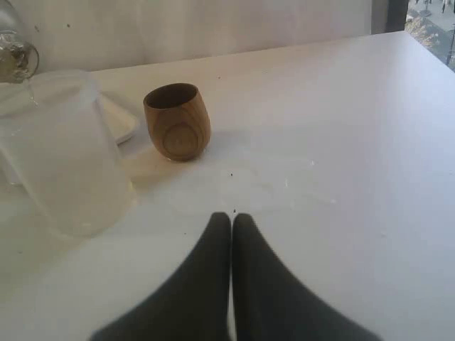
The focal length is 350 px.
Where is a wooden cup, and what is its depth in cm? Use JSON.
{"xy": [175, 111], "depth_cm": 41.5}
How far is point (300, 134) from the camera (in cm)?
47.6
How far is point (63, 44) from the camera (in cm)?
77.0
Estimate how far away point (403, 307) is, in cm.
26.3
